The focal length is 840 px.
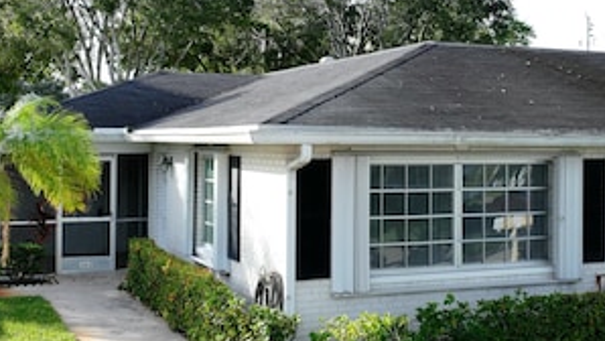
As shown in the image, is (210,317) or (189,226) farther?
(189,226)

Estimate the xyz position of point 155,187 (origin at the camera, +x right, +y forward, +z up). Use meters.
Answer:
(-2.59, 14.92, -0.30)

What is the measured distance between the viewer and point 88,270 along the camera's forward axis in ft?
49.2

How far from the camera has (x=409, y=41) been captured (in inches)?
1324

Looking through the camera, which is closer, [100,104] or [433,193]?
[433,193]

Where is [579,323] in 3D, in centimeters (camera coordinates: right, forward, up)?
(300, 904, -166)

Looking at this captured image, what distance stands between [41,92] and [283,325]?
73.4ft

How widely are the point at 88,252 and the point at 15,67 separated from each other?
13.5 metres

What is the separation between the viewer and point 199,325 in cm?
954

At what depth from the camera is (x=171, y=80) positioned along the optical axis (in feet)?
60.2

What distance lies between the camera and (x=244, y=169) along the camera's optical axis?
33.6 feet

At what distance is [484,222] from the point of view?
32.1 feet

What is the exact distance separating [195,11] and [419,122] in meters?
21.5

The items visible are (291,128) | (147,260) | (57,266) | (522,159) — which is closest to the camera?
(291,128)

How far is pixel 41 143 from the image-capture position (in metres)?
7.55

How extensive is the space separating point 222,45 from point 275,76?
19401 mm

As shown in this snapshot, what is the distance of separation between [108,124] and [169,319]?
534 cm

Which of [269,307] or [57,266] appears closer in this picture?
[269,307]

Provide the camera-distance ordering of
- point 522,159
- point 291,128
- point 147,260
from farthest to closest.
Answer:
point 147,260
point 522,159
point 291,128

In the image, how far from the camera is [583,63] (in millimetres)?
12774

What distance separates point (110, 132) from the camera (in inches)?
562

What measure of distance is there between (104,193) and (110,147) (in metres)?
0.85

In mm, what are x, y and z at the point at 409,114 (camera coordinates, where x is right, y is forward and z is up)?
(1184, 9251, 620)
